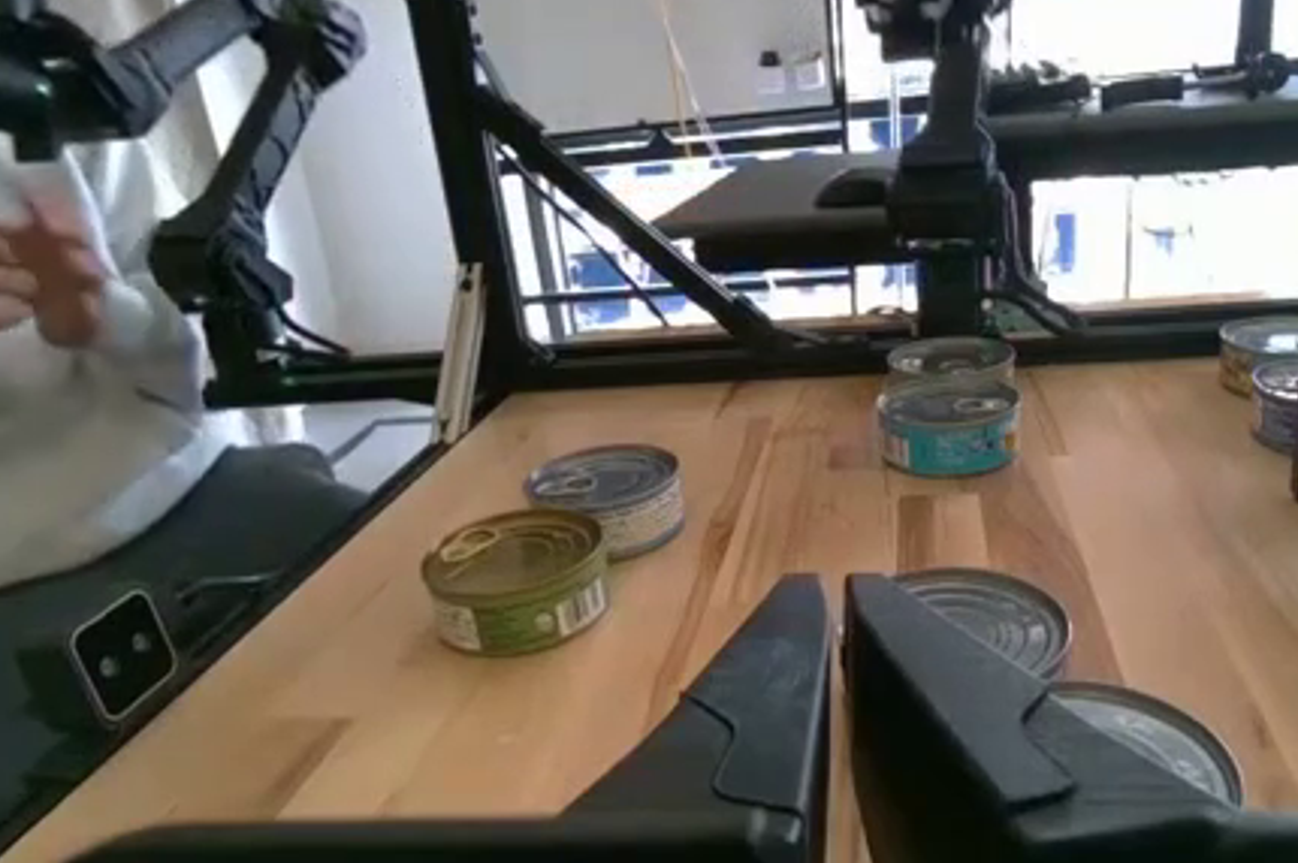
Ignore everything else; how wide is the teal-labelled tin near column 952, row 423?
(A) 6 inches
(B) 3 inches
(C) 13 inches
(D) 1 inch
(B) 3 inches
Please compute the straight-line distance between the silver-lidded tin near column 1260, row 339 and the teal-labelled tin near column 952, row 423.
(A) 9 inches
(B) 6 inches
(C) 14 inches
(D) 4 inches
(A) 9 inches
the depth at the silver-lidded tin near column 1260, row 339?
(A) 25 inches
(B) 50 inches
(A) 25 inches
